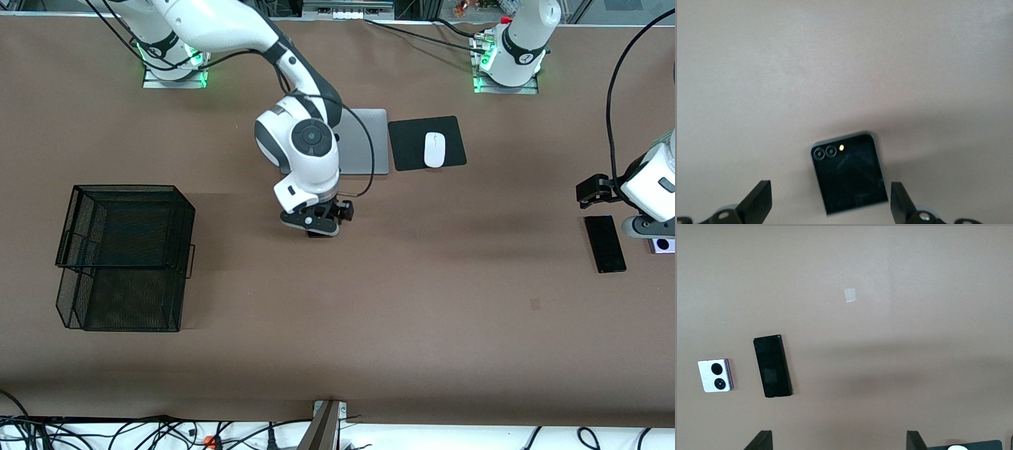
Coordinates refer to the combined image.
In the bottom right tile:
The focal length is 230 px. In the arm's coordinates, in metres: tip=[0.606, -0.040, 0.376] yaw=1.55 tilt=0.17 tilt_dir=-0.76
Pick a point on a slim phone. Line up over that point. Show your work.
Slim phone: at (771, 366)
Going straight down, the gripper lands at: (868, 341)
Error right in the image ≈ -0.242 m
Error up in the image ≈ -0.060 m
Image right, in the arm's axes = (cos(yaw), sin(yaw)) = (cos(1.55), sin(1.55)) = (0.021, 1.000)
Image up, in the arm's axes = (-sin(yaw), cos(yaw)) = (-1.000, 0.021)
Move = error right · image right + error up · image up = -0.242 · (0.021, 1.000) + (-0.060) · (-1.000, 0.021) = (0.055, -0.243) m
Goal = tip + move = (0.606, -0.040) + (0.055, -0.243) = (0.661, -0.283) m
Distance to move = √(0.055² + (-0.243)²) = 0.249 m
Already lined up (within 0.02 m)? 0.249 ≥ 0.02, so no
